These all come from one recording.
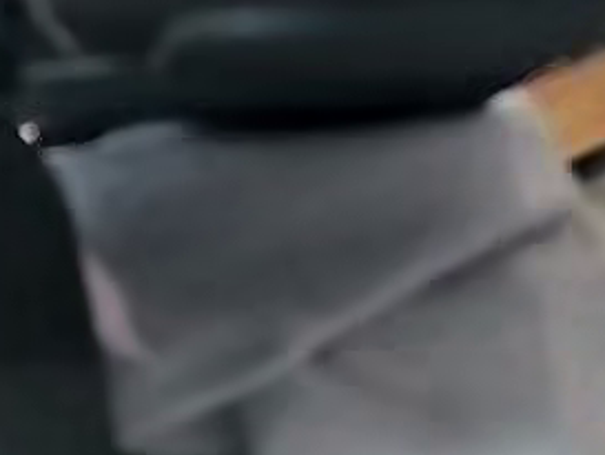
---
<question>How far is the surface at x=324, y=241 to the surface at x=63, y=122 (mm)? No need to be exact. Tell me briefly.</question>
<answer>It's about 31 mm.</answer>
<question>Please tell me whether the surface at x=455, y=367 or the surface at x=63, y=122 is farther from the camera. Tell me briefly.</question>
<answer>I think the surface at x=455, y=367.</answer>
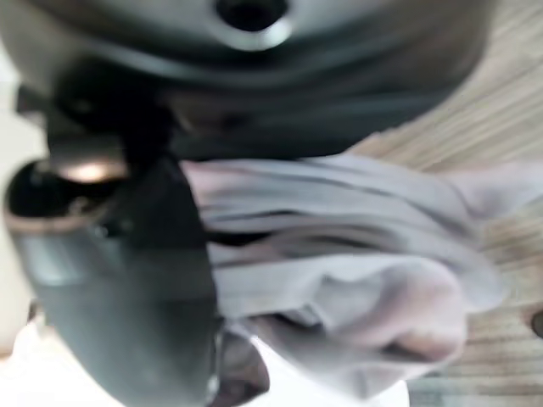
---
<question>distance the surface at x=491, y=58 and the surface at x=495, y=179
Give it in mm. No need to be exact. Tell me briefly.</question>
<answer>Estimated: 770 mm.</answer>
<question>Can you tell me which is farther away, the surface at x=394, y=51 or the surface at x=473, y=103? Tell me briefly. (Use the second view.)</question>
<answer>I'd go with the surface at x=473, y=103.</answer>
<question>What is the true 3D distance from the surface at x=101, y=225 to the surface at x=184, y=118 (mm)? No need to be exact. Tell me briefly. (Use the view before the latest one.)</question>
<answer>That's roughly 14 mm.</answer>
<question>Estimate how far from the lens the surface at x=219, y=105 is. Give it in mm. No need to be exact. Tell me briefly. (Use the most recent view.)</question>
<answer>I'd say 58 mm.</answer>
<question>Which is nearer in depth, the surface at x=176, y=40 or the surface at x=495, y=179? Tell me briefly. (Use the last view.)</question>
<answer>That would be the surface at x=176, y=40.</answer>
